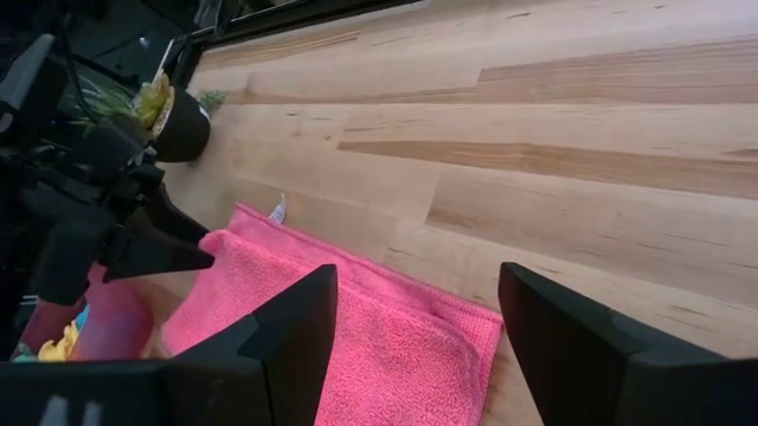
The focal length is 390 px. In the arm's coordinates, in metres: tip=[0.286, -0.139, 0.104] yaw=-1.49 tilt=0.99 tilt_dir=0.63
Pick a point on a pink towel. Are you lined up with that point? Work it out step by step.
Pink towel: at (417, 336)
Where the gripper would land, going straight down: (550, 327)
Error right in the picture ≈ -0.076 m
Error up in the picture ≈ 0.001 m
Picture right, in the arm's axes = (cos(yaw), sin(yaw)) = (cos(-1.49), sin(-1.49)) = (0.081, -0.997)
Picture up, in the arm's axes = (-sin(yaw), cos(yaw)) = (0.997, 0.081)
Move = error right · picture right + error up · picture up = -0.076 · (0.081, -0.997) + 0.001 · (0.997, 0.081) = (-0.005, 0.076) m
Goal = tip + move = (0.286, -0.139) + (-0.005, 0.076) = (0.281, -0.063) m
Length of the move = √((-0.005)² + 0.076²) = 0.076 m
Lined up (within 0.02 m)? 0.076 ≥ 0.02, so no
